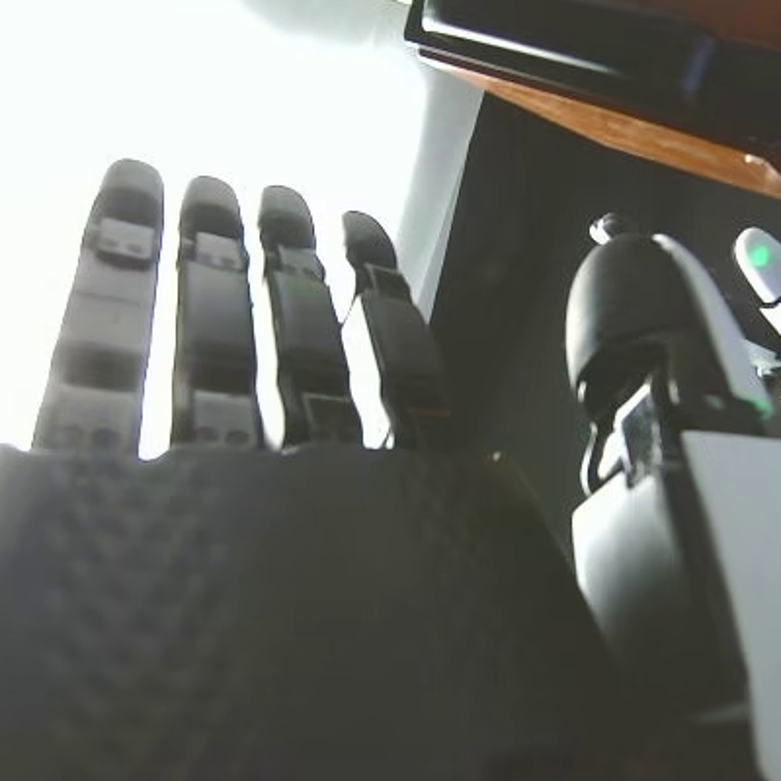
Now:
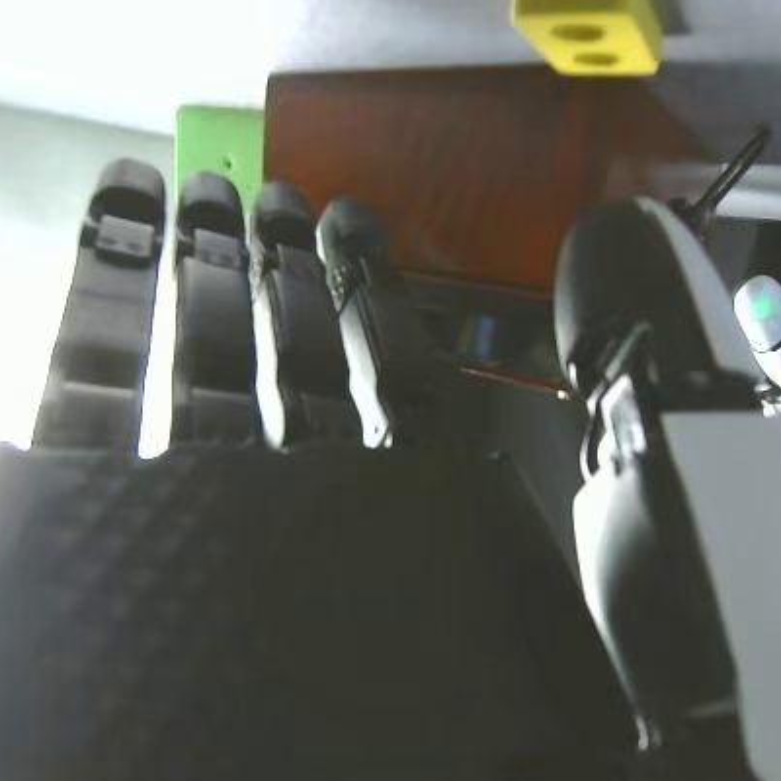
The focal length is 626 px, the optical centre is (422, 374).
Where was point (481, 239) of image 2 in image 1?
out of view
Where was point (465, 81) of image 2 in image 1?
out of view
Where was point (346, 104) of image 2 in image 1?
out of view
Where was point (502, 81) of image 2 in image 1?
out of view
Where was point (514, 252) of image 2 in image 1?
out of view
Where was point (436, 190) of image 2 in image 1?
out of view
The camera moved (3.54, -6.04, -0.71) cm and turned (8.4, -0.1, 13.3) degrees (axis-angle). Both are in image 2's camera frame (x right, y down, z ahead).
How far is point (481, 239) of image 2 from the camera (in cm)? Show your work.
Same point in image 1: out of view, so can't triangulate
Estimated depth: about 18.7 cm
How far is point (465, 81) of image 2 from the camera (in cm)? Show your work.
Same point in image 1: out of view, so can't triangulate
Estimated depth: about 18.4 cm
